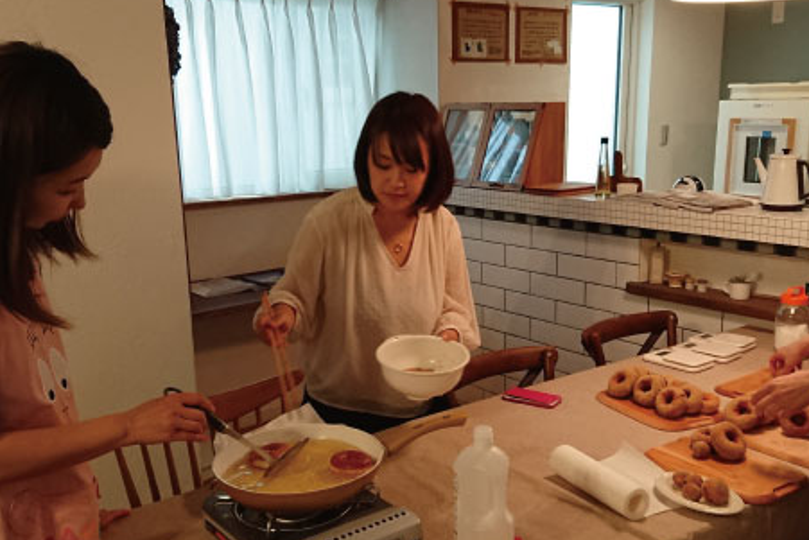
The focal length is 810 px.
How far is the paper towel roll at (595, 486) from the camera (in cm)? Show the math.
Endpoints: (550, 454), (647, 509)
Physical size ~ 20.4 cm
Size in pixels = sqrt((647 - 550)**2 + (509 - 454)**2) = 112 px
Depth = focal length * physical size / size in pixels = 810 * 20.4 / 112 = 147.5 cm
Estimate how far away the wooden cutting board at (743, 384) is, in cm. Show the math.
Endpoints: (718, 394), (772, 373)
Physical size ~ 14.8 cm
Size in pixels = sqrt((772 - 718)**2 + (394 - 373)**2) = 58 px
Depth = focal length * physical size / size in pixels = 810 * 14.8 / 58 = 206.7 cm
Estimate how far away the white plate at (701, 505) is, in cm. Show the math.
Endpoints: (655, 483), (744, 508)
Physical size ~ 17.1 cm
Size in pixels = sqrt((744 - 655)**2 + (508 - 483)**2) = 92 px
Depth = focal length * physical size / size in pixels = 810 * 17.1 / 92 = 150.6 cm
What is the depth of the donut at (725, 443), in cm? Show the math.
Endpoints: (727, 422), (727, 463)
Physical size ~ 8.4 cm
Size in pixels = 463 - 422 = 41 px
Depth = focal length * physical size / size in pixels = 810 * 8.4 / 41 = 166.0 cm
